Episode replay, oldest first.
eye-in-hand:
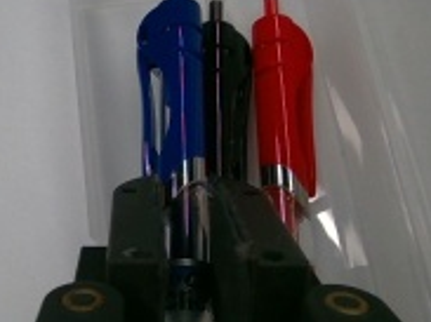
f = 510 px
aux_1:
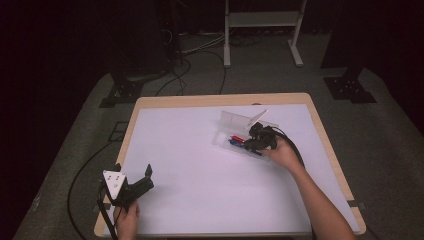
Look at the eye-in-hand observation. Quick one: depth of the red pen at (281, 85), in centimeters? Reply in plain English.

Around 14 centimetres.

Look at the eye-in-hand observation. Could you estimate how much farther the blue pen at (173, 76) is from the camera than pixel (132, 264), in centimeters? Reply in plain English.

Looks like 4 centimetres.

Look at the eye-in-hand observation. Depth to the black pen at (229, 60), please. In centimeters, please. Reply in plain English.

Around 13 centimetres.

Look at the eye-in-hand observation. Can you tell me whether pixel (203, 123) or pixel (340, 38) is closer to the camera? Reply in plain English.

It's pixel (203, 123).

